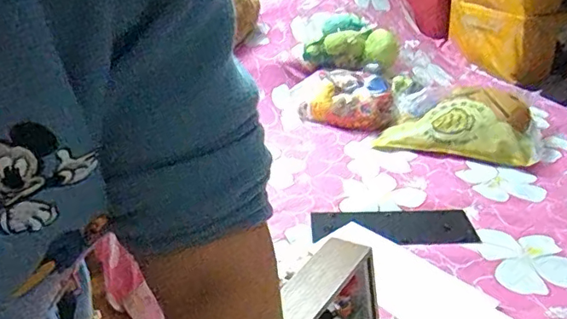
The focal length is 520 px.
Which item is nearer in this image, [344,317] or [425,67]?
[344,317]

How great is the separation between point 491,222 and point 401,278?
26.5 centimetres

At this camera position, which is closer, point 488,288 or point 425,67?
point 488,288

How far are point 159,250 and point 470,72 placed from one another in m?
1.964

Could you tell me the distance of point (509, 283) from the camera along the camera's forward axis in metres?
0.981

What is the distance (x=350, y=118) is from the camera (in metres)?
1.607

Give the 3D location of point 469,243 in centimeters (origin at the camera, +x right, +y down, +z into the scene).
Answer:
(38.8, 17.5, 108.4)

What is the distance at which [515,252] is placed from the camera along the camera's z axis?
1.047 meters

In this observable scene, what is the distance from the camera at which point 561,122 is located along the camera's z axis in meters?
1.601

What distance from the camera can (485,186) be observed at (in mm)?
1321

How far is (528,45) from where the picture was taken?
1919mm

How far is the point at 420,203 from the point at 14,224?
1.083m

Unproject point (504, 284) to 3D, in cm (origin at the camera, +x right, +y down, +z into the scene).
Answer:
(41.8, 23.7, 98.1)

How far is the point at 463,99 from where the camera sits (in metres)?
1.502

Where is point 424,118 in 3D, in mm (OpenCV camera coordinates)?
(405, -116, 1503)

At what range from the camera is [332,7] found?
187.1cm

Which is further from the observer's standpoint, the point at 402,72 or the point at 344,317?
the point at 402,72

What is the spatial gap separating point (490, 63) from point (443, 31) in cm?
28.0

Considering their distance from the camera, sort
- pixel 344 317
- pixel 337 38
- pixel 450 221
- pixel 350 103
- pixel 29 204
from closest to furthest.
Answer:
pixel 29 204 → pixel 344 317 → pixel 450 221 → pixel 350 103 → pixel 337 38

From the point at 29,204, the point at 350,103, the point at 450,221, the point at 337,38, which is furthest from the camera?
the point at 337,38

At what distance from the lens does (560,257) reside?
1.048 m

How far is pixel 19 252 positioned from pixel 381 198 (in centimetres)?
109.7

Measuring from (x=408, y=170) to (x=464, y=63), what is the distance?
36.26 inches
